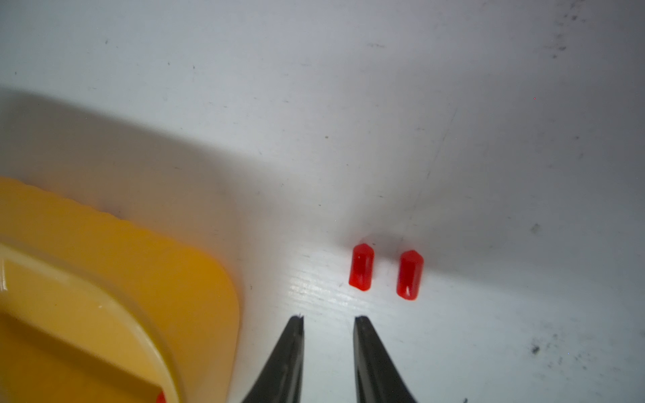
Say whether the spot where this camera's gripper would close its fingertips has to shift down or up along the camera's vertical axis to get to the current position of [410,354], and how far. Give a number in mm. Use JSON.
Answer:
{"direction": "down", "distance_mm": 35}

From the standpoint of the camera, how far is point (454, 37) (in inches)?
4.20

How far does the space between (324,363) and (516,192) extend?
0.143 m

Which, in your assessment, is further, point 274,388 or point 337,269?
point 337,269

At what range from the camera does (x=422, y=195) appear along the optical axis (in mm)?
119

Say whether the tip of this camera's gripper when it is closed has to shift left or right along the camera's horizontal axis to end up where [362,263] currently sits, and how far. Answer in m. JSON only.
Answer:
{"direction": "right", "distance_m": 0.021}

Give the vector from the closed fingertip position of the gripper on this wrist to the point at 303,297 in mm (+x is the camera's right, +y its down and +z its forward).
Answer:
(-13, 5, 45)

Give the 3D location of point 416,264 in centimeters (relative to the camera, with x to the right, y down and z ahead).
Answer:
(4.8, 3.1, 11.8)

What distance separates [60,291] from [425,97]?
282 millimetres

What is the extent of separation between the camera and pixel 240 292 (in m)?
0.148

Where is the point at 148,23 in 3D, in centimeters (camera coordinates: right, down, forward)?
(-10.1, -9.6, 13.1)

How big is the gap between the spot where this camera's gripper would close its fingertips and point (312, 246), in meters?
0.047

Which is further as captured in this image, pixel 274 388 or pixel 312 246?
pixel 312 246

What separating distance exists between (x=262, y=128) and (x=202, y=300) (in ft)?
0.294

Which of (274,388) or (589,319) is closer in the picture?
(274,388)

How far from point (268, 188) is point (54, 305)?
201mm

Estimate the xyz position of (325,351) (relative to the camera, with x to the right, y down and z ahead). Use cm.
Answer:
(0.1, 8.9, 14.4)

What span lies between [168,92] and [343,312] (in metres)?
0.162

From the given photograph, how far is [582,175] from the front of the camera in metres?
0.106

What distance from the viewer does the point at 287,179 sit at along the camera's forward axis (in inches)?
5.14

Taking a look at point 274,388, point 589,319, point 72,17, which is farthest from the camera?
point 72,17

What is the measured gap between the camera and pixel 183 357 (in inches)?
3.45

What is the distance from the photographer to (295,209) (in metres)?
0.133

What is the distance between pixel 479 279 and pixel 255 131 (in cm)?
14.4

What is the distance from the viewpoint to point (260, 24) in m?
0.120

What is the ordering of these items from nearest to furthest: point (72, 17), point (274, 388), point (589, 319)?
1. point (274, 388)
2. point (589, 319)
3. point (72, 17)

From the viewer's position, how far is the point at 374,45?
11.3 centimetres
